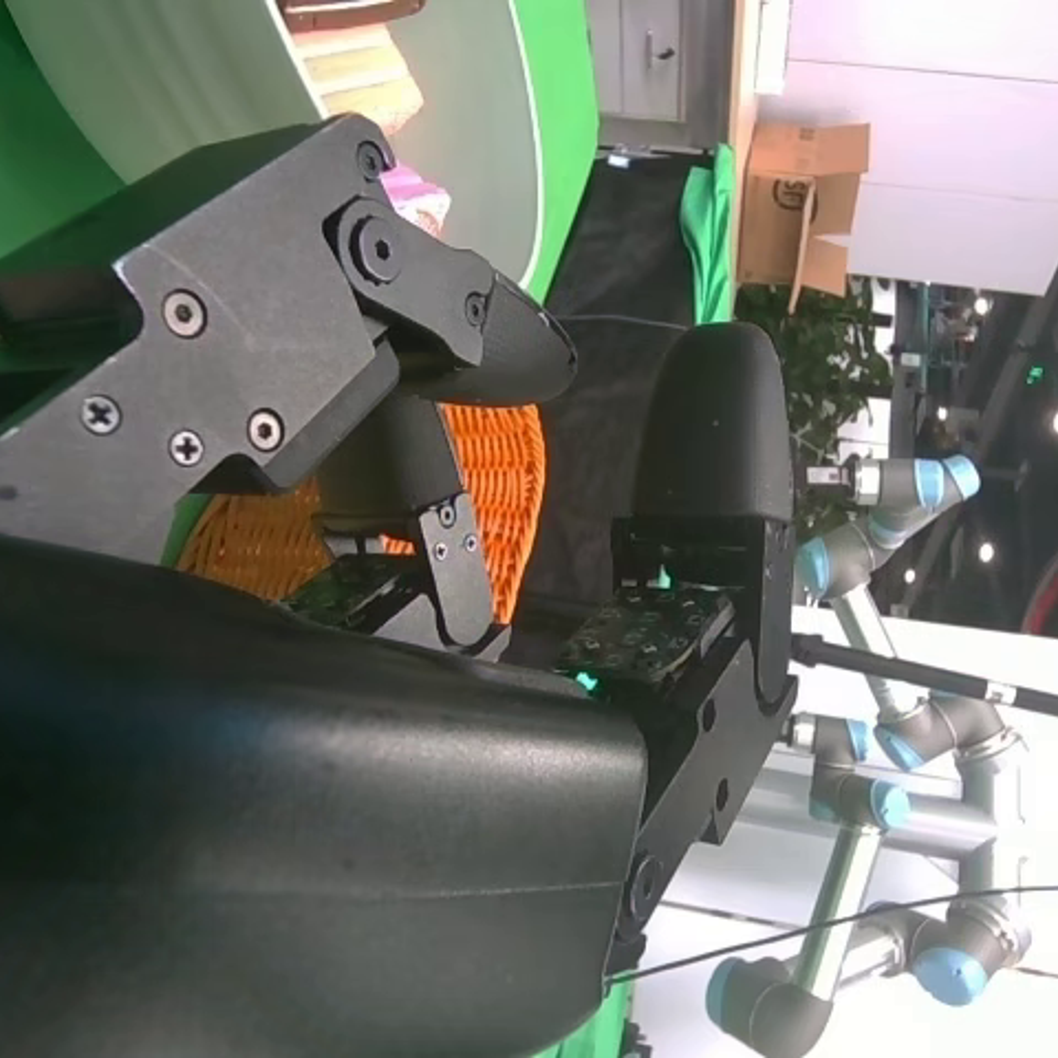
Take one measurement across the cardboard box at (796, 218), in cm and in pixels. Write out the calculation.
Physical size ≈ 45.5 cm
Opposite edges: (784, 283), (814, 129)
Size in the image = √((814 - 784)² + (283 - 129)²) = 157 px
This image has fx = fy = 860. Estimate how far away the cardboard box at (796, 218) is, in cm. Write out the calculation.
Distance = focal length · physical size / size in the image = 860 · 45.5 / 157 = 249.2 cm
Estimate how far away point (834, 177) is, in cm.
249.3
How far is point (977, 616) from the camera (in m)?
6.490
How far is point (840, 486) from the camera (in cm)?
136.4
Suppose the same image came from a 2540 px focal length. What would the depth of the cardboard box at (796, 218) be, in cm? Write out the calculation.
Distance = focal length · physical size / size in the image = 2540 · 45.5 / 157 = 736.1 cm
